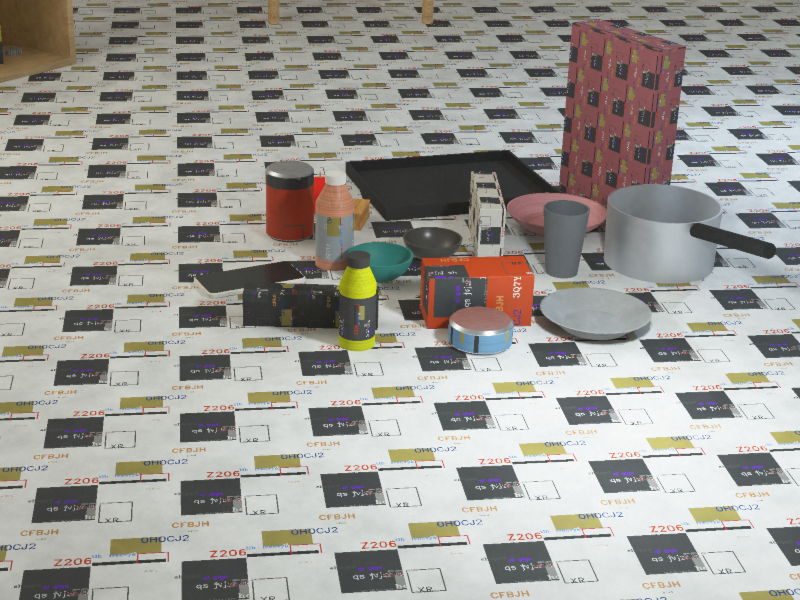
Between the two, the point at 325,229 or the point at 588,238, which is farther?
the point at 588,238

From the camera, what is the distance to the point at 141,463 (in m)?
1.58

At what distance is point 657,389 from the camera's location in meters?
1.79

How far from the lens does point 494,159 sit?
2.57m

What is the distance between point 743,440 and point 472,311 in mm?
408

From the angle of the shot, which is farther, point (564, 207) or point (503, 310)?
point (564, 207)

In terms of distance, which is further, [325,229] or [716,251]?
[716,251]

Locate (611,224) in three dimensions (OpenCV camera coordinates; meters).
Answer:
(0.314, -0.112, 2.118)

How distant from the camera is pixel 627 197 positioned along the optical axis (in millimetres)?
2198

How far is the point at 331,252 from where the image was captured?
2.09 meters

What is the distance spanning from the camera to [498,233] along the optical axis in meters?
2.12

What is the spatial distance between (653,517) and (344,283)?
0.53 meters

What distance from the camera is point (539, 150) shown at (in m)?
2.65

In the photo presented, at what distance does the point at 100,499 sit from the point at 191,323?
1.454ft

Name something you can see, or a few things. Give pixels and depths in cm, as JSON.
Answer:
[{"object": "bottle", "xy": [357, 304], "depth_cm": 183.0}, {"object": "bowl", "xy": [386, 259], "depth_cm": 210.9}]

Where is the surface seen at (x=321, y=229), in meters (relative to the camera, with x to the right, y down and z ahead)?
(-0.114, -0.103, 2.079)

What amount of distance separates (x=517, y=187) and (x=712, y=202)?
399 mm

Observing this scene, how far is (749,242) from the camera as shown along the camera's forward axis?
1.94m
